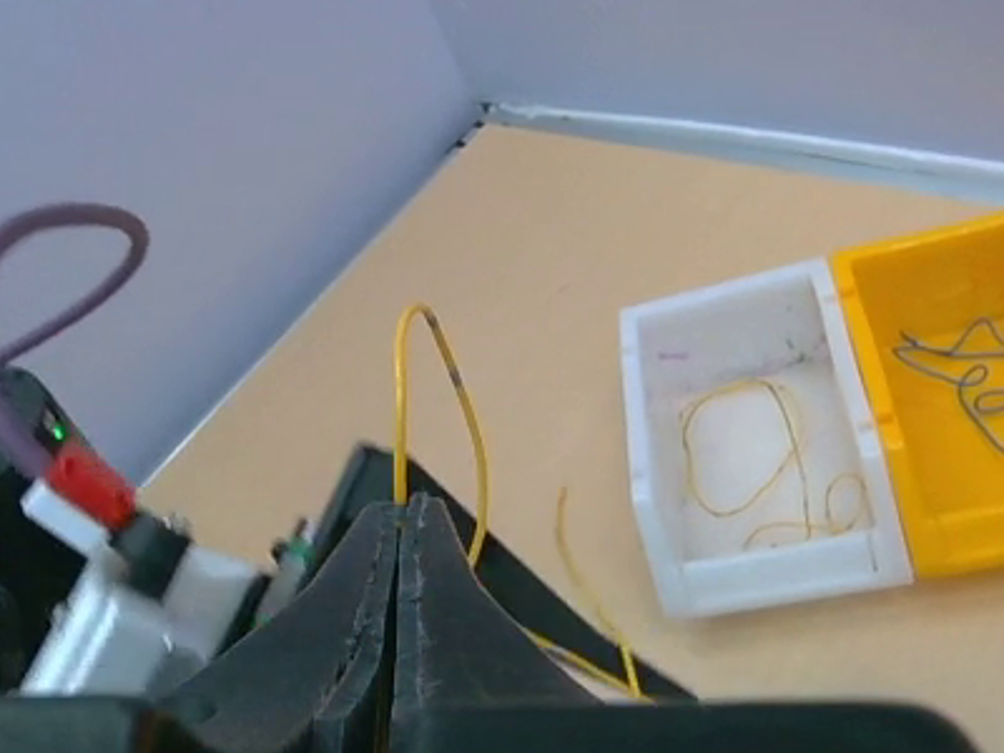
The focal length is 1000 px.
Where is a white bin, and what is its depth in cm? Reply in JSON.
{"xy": [746, 360], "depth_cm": 60.2}
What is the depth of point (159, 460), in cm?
86.9
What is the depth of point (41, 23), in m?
0.698
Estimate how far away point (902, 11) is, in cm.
60.9
